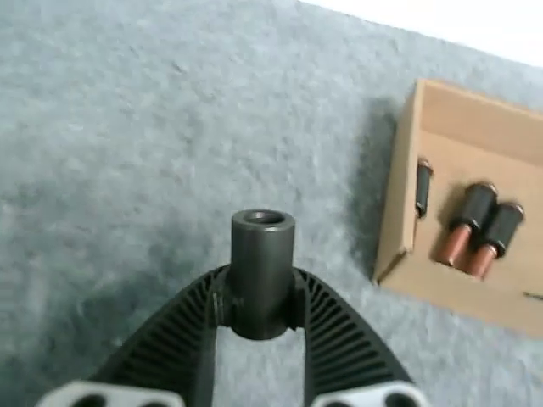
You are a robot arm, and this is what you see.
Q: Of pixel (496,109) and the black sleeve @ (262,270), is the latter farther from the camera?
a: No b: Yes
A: a
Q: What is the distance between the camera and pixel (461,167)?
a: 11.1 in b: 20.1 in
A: a
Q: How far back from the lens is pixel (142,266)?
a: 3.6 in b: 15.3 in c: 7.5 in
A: c
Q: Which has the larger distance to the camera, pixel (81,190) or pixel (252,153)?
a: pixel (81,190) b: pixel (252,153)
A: b
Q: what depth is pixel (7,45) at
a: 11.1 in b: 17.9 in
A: a
